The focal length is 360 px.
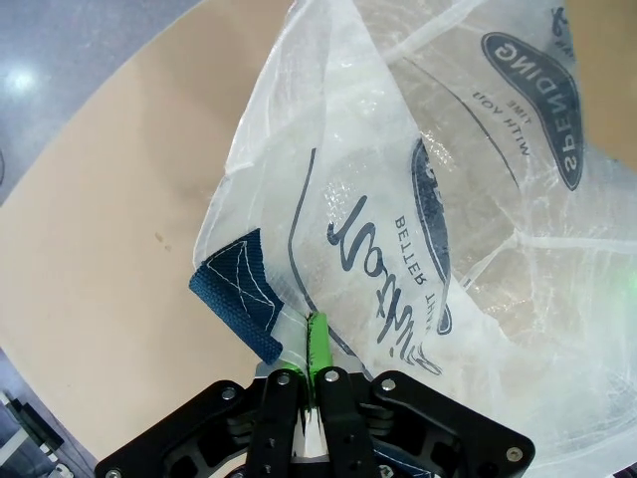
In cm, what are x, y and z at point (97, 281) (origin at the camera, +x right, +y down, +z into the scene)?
(-24.0, 4.1, 34.1)

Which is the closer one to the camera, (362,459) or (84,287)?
(362,459)

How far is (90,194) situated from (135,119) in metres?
0.093

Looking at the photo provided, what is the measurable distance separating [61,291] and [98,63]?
3.963 feet

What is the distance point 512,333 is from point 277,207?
324mm

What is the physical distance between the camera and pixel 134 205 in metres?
0.332

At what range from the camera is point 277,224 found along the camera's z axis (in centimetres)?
15.7

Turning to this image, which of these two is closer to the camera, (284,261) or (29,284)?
(284,261)

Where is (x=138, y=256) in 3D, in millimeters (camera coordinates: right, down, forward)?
(-183, 13, 340)

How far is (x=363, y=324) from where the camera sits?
0.651 feet

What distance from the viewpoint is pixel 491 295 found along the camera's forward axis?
1.134 feet

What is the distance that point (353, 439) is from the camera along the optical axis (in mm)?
79

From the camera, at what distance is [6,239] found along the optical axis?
32.7 cm

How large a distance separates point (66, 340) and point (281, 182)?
0.374 metres

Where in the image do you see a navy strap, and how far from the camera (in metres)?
(240, 291), 0.137 metres

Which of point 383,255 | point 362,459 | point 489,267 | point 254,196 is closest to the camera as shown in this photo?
point 362,459

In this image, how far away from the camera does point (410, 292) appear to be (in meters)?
0.226

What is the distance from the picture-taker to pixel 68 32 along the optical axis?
1057 millimetres
